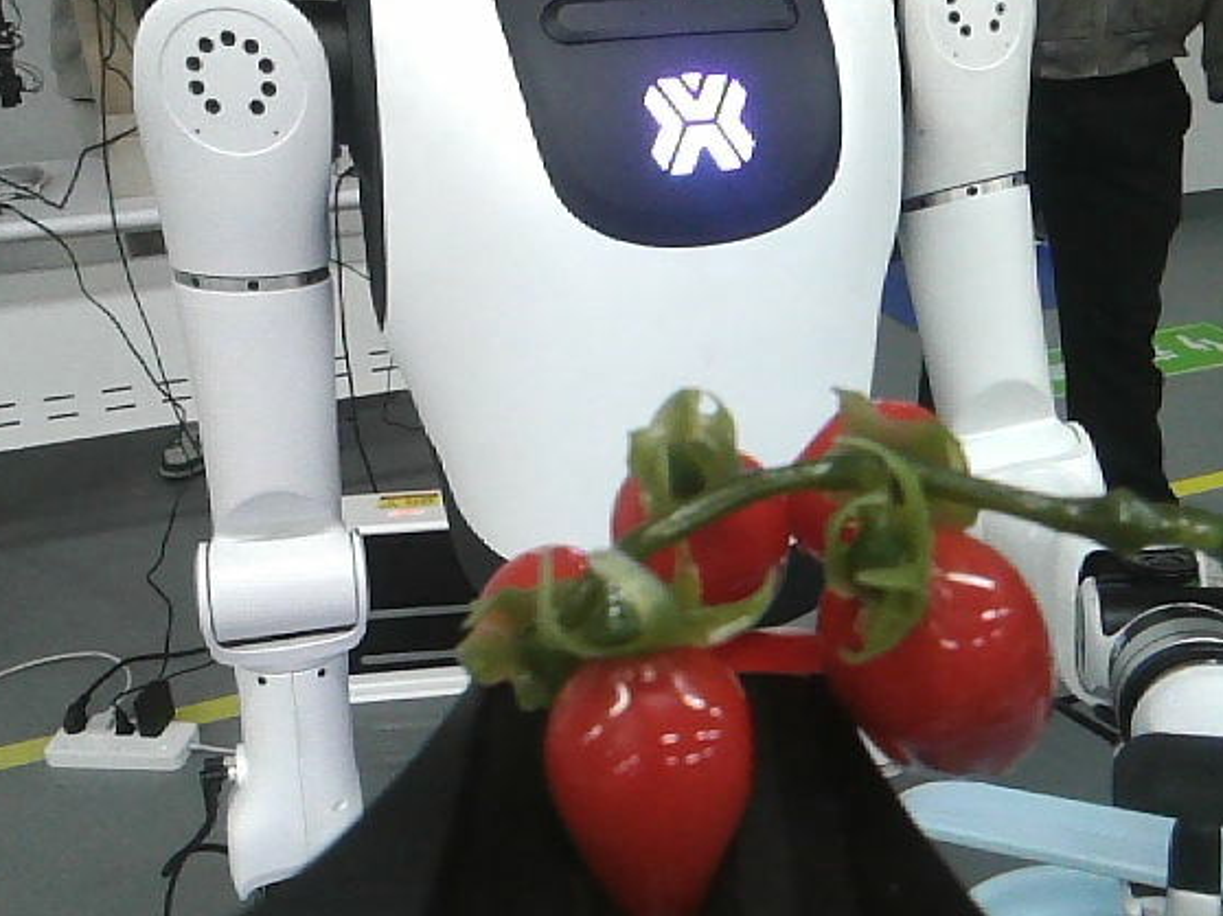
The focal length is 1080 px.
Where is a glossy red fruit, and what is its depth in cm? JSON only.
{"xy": [954, 697], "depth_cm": 9.3}
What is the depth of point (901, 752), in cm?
9.8
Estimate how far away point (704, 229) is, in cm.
55.3
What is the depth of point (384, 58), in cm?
54.2
